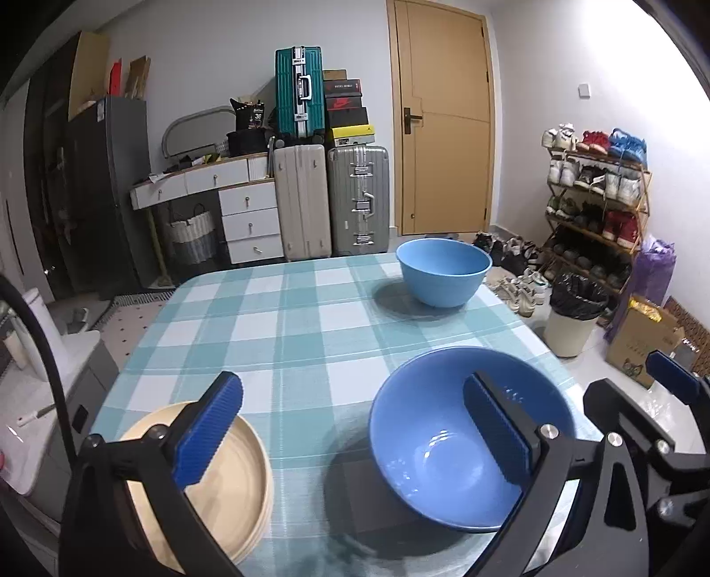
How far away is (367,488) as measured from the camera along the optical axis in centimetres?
20.5

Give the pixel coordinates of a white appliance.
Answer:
(40, 319)

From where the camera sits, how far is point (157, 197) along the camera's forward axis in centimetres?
128.0

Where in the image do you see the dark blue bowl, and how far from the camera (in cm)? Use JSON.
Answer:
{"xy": [426, 448], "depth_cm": 21.4}

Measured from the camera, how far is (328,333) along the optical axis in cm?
41.6

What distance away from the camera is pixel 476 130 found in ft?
6.061

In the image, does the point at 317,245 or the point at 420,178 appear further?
the point at 420,178

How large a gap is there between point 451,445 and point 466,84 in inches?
98.99

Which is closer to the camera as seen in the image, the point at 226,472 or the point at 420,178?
the point at 226,472

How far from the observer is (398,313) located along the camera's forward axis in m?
0.456

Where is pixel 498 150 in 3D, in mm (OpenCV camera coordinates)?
(1302, -1284, 1939)

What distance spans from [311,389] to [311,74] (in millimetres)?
1632

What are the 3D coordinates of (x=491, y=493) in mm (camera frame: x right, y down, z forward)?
(120, 172, 164)

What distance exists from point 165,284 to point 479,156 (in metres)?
2.711

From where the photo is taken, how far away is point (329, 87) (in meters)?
1.336

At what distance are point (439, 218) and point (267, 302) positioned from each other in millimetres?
2050

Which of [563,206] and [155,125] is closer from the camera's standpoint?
[563,206]

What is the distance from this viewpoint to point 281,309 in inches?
18.91

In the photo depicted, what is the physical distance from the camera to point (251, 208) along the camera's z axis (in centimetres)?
146.6

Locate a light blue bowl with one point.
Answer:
[443,271]
